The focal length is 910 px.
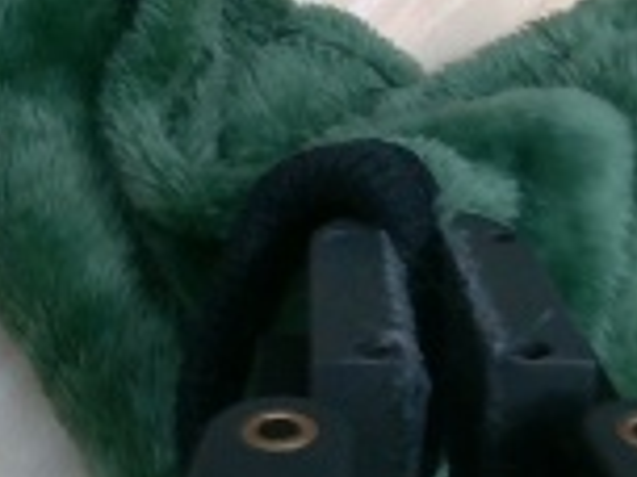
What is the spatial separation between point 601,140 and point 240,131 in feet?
0.22

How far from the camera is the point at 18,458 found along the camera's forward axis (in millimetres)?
141

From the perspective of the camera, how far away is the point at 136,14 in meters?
0.16

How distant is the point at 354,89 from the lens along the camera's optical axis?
0.564ft

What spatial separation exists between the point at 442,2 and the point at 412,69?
33 mm

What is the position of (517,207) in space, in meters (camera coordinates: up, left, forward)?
(0.004, -0.027, 0.123)

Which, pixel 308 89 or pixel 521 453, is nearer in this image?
pixel 521 453

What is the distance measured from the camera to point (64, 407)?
140mm

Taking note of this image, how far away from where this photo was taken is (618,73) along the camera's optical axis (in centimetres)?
13.8

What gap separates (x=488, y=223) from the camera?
0.11m

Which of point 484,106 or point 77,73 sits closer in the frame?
point 484,106

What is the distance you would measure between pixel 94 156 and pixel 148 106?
0.040 ft

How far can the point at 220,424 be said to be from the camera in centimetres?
7.2

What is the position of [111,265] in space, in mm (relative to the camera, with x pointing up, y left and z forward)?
(-4, 32, 141)

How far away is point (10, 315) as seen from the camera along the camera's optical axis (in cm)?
14.5

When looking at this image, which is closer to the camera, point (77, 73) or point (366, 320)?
point (366, 320)

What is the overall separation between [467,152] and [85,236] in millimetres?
62

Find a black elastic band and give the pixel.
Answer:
[333, 177]
